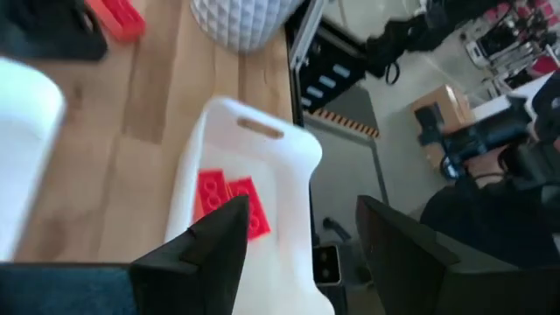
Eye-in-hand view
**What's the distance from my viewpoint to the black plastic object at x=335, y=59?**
approx. 59.5 centimeters

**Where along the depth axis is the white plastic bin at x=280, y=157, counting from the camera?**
approx. 33.3 centimeters

